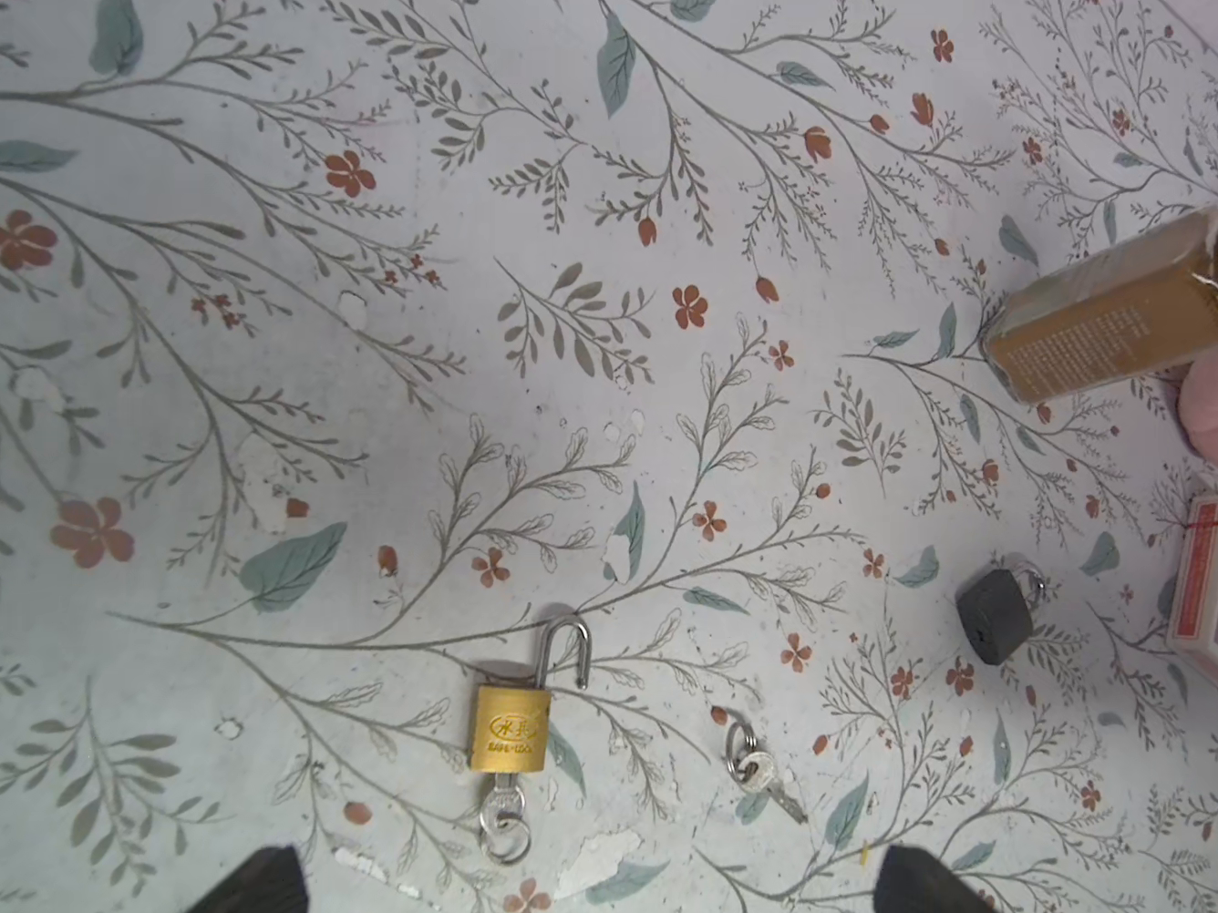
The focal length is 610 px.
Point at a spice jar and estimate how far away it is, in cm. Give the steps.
Pixel: (1180, 292)
Edges: (1141, 235), (1192, 357)
Span in pixels = sqrt((1192 - 1141)**2 + (357 - 235)**2) = 132 px
Actual span ~ 5.0 cm
Distance = focal length * actual span / span in pixels = 610 * 5.0 / 132 = 23.1 cm
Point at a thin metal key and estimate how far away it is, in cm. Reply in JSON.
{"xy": [754, 774], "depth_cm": 23.2}
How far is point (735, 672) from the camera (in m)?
0.24
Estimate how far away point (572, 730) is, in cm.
21.1
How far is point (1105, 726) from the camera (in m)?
0.31
